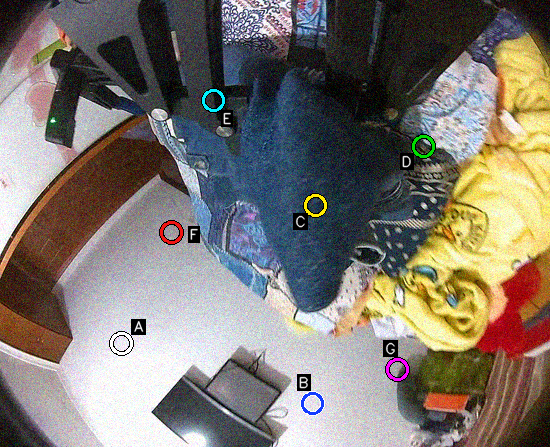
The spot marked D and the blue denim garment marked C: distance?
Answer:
Somewhere around 9.5 inches.
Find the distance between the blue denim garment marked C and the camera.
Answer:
About 2.2 inches.
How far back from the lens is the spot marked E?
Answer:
Approximately 2.4 inches.
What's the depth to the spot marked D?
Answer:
Somewhere near 7.8 inches.
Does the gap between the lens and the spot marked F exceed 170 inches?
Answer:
nope
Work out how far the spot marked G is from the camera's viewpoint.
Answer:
Roughly 40.9 inches.
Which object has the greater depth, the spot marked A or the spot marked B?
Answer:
The spot marked A is the farther one.
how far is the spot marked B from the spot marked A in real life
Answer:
My estimate is 58.3 inches.
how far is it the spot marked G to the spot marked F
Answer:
I get 86.4 inches.
